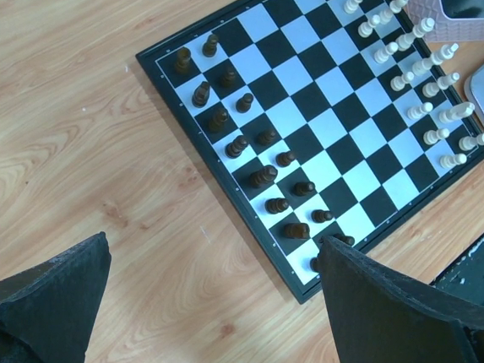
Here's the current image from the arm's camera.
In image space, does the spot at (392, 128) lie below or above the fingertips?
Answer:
Above
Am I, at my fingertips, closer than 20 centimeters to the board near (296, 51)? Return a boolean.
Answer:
False
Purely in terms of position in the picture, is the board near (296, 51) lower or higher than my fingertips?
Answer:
Higher
